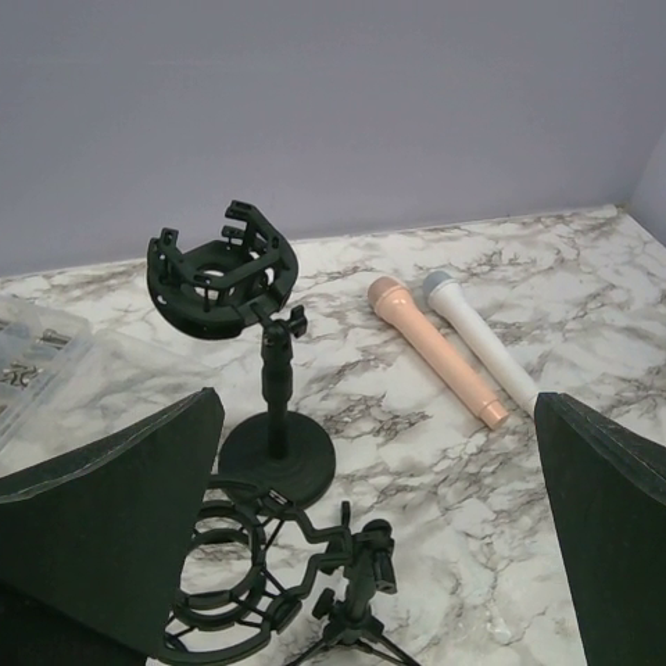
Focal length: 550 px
> In this picture, the tripod stand at pixel (x=353, y=627) is left of the gripper or right?
left
> Am I, at my fingertips, closer than 20 cm to the round-base stand at pixel (x=300, y=475)?
no
